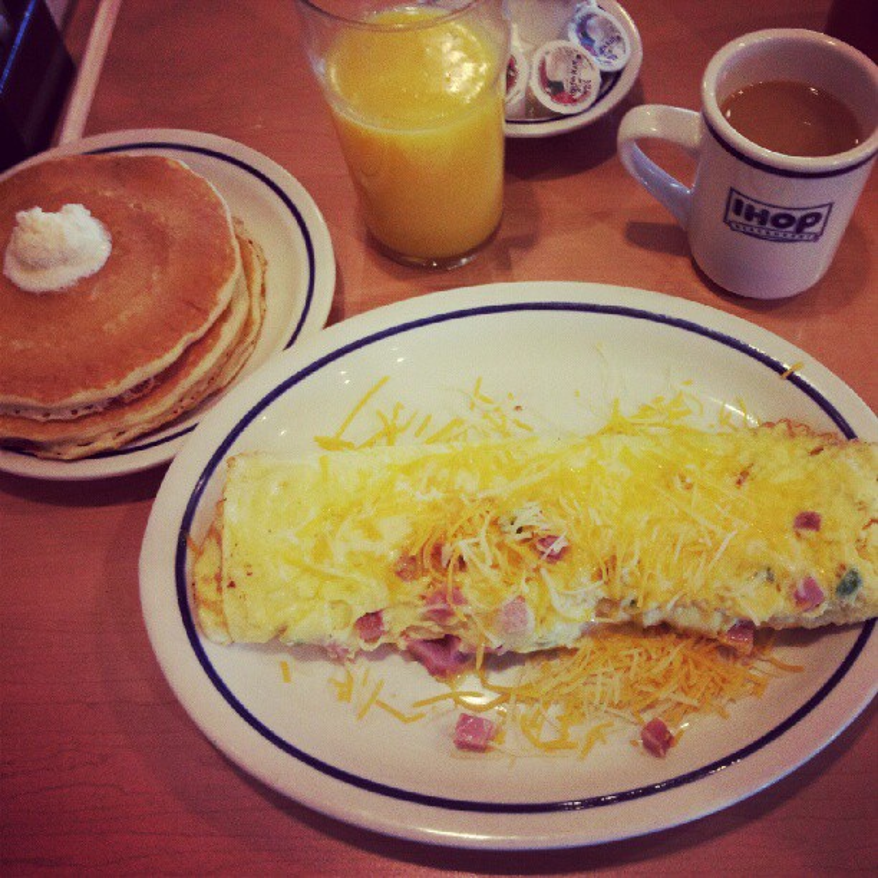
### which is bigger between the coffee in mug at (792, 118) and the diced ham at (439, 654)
coffee in mug

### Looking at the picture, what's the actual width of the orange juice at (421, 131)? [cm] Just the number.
6.9

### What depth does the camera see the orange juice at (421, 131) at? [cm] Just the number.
52.6

